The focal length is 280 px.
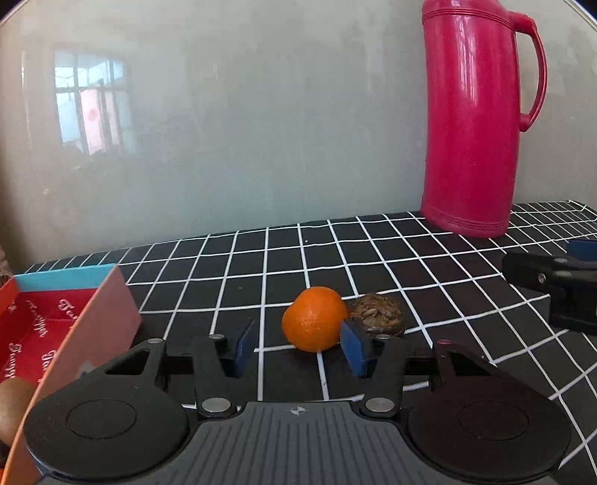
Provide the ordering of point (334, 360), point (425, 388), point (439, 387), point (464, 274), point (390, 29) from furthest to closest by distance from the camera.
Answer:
point (390, 29) > point (464, 274) > point (334, 360) > point (425, 388) > point (439, 387)

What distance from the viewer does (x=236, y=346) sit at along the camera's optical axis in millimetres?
103

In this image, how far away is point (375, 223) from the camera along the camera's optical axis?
34.9 cm

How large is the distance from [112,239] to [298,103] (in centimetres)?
35.3

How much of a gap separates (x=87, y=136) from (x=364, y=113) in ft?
1.332

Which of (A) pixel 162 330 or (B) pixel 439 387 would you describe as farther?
(A) pixel 162 330

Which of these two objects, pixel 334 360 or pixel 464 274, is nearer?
pixel 334 360

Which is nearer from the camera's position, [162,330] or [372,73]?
[162,330]

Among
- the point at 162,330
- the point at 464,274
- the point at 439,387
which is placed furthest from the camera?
the point at 464,274

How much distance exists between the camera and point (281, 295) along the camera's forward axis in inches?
9.50

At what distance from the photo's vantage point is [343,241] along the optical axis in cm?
31.3

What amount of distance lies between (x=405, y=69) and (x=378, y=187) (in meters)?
0.183

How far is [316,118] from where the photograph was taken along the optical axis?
33.2 cm

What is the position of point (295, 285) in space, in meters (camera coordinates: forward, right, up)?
(0.251, -0.003, -0.026)

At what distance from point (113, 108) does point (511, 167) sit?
0.543 metres

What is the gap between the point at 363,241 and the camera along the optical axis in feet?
1.025

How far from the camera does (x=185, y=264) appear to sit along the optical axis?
0.979 ft

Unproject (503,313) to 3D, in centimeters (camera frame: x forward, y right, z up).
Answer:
(18.8, 17.5, -4.8)

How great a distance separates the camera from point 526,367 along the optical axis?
5.41 inches

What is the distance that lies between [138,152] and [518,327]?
1.576 feet

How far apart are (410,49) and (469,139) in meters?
0.161

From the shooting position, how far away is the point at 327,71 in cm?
30.2

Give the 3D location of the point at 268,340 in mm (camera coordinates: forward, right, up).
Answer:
(197, -22, -60)
